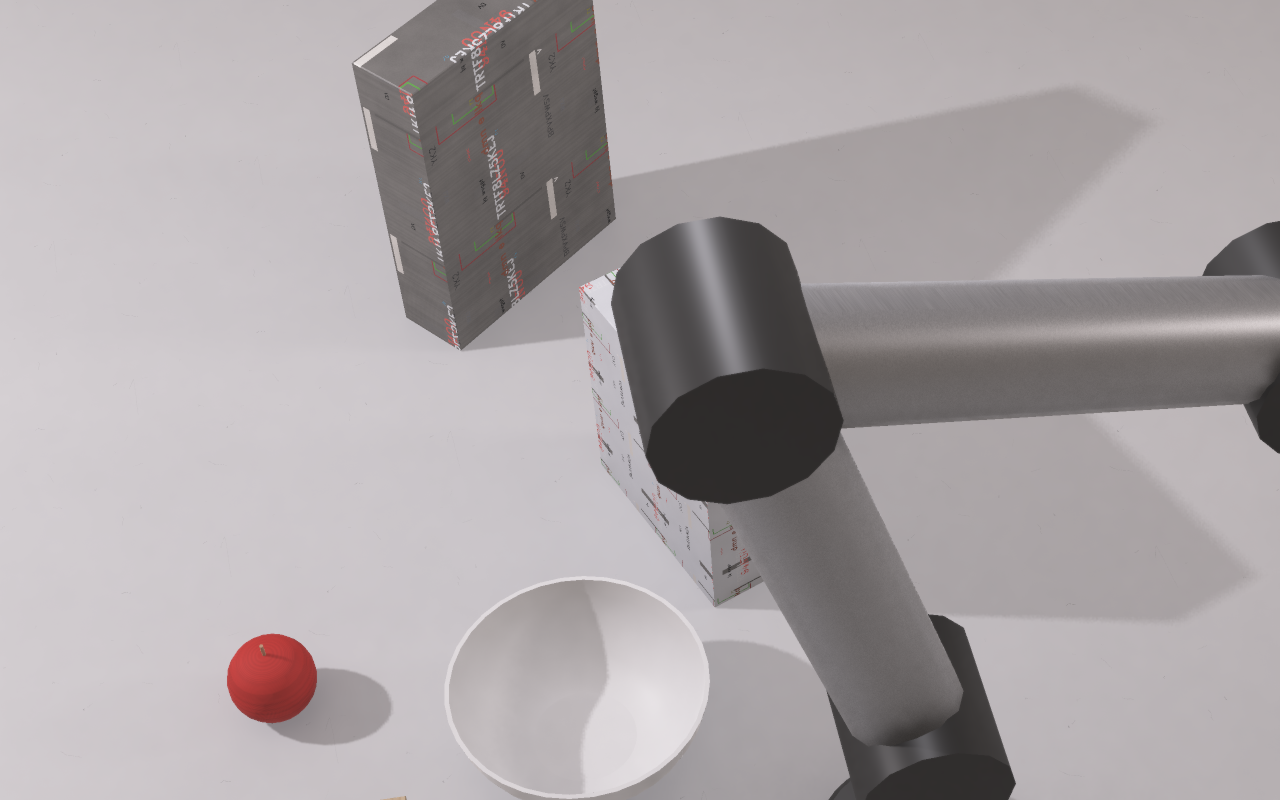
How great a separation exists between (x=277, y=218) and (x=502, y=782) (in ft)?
2.096

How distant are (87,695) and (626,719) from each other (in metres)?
0.378

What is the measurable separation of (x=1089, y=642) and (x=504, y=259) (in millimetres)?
537

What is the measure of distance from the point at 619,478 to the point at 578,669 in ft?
0.547

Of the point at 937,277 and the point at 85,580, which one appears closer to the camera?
the point at 85,580

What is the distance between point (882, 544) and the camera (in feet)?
3.651

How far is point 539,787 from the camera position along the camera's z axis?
4.712 ft

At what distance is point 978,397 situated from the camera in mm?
1057

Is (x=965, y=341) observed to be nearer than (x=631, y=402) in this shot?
Yes

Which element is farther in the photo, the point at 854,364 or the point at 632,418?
the point at 632,418

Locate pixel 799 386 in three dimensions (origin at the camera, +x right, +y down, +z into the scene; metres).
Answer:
(0.070, -0.006, 0.961)

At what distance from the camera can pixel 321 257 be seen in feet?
5.897

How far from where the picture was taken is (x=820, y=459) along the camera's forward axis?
1.001 metres

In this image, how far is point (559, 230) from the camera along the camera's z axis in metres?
1.745

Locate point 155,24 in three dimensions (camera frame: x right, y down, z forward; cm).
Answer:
(-44.5, -34.5, 201.7)

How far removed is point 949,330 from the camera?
3.412 feet

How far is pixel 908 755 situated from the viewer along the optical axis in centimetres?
121.3

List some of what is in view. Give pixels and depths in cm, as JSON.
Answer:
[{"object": "bowl", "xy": [577, 690], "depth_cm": 149.2}]
